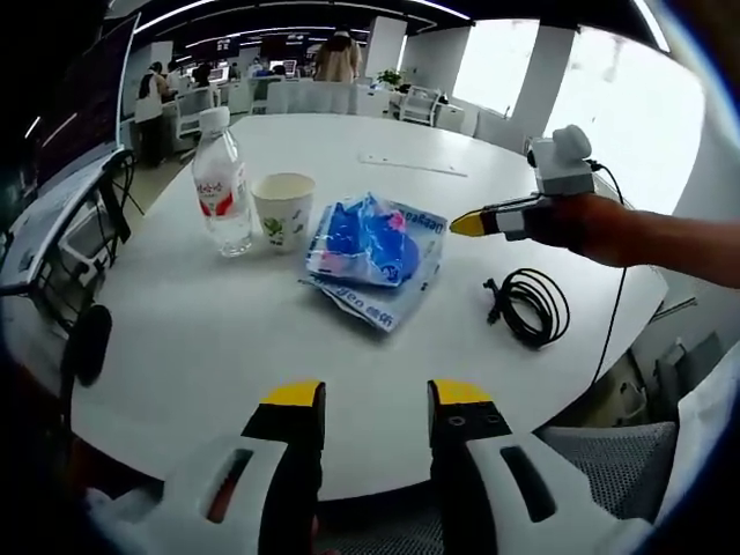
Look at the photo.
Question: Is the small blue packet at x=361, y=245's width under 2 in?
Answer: no

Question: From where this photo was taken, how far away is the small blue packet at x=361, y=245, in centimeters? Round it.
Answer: about 25 cm

